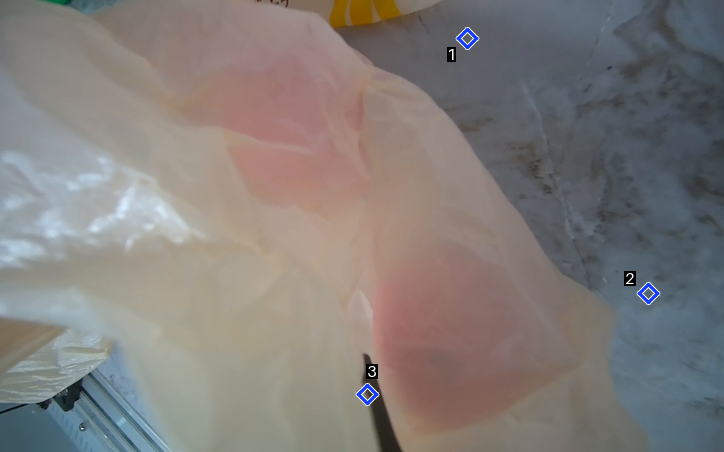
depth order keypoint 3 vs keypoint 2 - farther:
keypoint 2
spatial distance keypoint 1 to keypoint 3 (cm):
18.0
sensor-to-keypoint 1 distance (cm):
15.1
